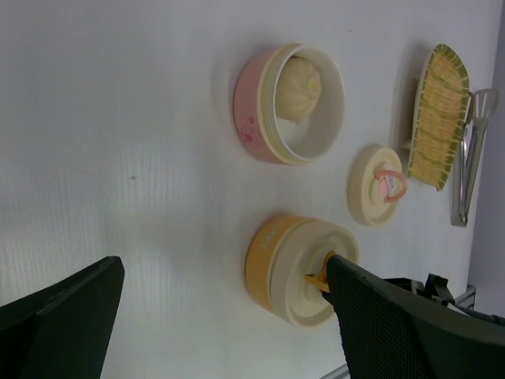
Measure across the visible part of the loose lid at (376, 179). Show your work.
Real size ≈ 11.5 cm
Opposite edges: (376, 145), (376, 225)
Size in pixels = 225 - 145 = 80 px
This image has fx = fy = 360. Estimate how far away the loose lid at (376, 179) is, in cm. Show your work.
Distance from the camera = focal length * real size / size in pixels = 360 * 11.5 / 80 = 51.8 cm
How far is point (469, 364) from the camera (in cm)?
6.1
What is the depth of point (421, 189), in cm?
62.3
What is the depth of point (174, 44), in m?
0.302
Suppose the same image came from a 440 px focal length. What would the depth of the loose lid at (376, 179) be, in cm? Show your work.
Distance from the camera = focal length * real size / size in pixels = 440 * 11.5 / 80 = 63.2 cm
